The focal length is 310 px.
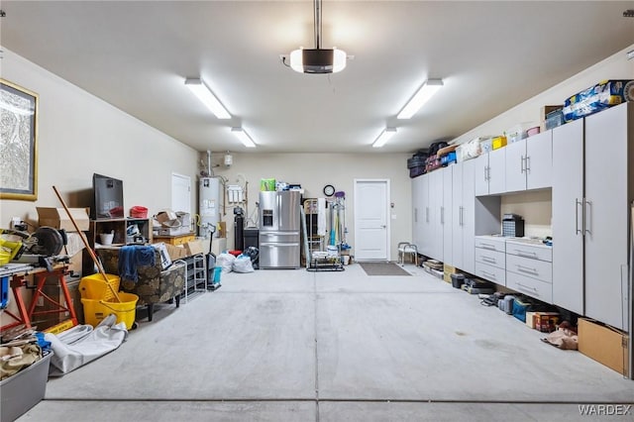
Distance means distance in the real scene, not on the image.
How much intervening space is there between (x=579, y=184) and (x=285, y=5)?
2.97 metres

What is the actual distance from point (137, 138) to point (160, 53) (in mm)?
2471

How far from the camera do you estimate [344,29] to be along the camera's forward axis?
2451 millimetres

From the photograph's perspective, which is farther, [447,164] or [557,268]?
[447,164]

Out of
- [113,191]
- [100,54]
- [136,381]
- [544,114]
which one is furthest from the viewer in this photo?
[113,191]

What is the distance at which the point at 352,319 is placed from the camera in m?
3.58

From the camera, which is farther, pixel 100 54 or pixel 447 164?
pixel 447 164

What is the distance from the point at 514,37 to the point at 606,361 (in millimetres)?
2764

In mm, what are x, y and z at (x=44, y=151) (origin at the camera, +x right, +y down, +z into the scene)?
(-2762, -606, 3098)

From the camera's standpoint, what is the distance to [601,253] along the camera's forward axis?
260 centimetres

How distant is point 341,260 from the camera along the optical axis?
6980 millimetres

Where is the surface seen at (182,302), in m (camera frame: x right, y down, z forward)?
(-1.86, 1.27, 4.24)

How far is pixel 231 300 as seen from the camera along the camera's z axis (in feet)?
14.4

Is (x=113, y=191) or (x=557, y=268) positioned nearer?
(x=557, y=268)

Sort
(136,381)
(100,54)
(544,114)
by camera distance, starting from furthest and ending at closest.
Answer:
1. (544,114)
2. (100,54)
3. (136,381)

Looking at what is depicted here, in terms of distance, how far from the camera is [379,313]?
149 inches

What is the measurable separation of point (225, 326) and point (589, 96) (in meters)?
4.18

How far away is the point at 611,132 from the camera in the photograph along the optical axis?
2498mm

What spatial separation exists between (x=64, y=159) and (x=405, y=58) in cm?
376

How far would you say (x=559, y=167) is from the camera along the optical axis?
121 inches

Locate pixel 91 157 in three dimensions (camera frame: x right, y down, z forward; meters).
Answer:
(-2.80, -0.67, 3.80)

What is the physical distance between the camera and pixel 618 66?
9.40 feet

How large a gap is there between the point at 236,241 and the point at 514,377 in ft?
20.2
